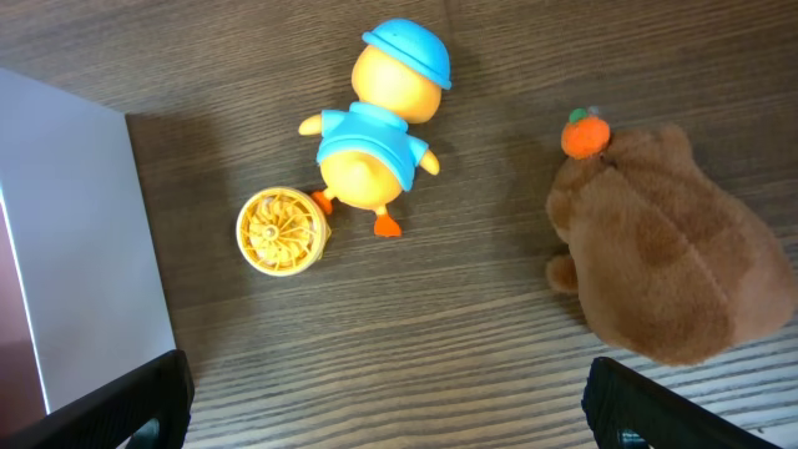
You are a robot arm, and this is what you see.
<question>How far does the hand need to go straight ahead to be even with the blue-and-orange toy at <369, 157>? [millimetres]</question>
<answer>126 millimetres forward.</answer>
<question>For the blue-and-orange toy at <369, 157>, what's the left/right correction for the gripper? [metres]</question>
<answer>From here, 0.014 metres left.</answer>
